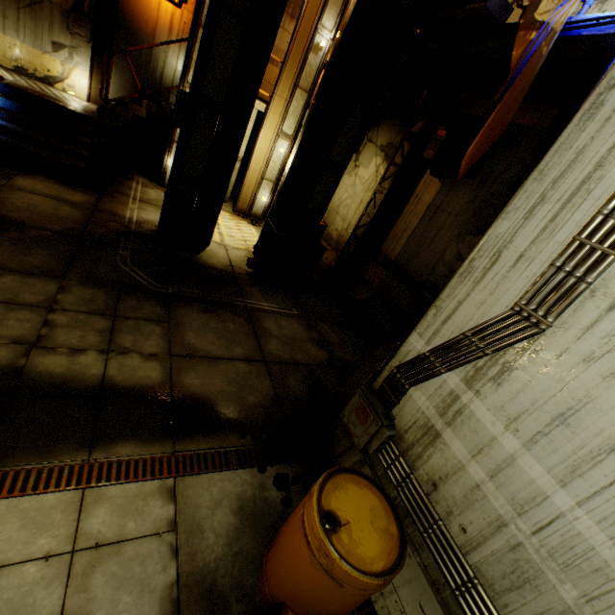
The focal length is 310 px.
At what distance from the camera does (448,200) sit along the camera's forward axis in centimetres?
748

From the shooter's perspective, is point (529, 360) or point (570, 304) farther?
point (529, 360)

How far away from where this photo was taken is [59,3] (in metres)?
8.80

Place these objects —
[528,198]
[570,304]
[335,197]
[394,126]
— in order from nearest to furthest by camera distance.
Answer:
[570,304]
[528,198]
[394,126]
[335,197]

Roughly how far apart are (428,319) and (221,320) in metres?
3.65

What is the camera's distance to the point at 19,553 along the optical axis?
225 centimetres

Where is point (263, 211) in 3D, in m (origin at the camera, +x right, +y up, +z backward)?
(-1.68, 3.67, -11.80)

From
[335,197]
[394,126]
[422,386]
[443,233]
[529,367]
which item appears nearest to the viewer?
[529,367]

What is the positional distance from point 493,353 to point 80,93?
543 inches

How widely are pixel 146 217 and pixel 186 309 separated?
381 cm

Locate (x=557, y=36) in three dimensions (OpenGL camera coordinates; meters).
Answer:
(3.33, 3.60, -4.09)

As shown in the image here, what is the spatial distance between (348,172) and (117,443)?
10.8 meters

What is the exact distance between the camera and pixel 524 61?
4.30 meters

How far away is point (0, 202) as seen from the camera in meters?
5.64

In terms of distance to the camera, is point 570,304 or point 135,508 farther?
point 135,508

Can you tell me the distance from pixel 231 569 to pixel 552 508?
8.68 ft

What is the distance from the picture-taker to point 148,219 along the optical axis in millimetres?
7715

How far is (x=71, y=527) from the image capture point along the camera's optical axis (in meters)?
2.49

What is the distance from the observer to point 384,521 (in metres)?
2.41

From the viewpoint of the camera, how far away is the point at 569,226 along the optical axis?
2447 millimetres

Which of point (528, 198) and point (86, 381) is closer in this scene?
point (528, 198)

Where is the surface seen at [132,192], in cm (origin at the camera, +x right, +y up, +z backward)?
(-494, 324, -866)

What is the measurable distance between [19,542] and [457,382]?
3.83m
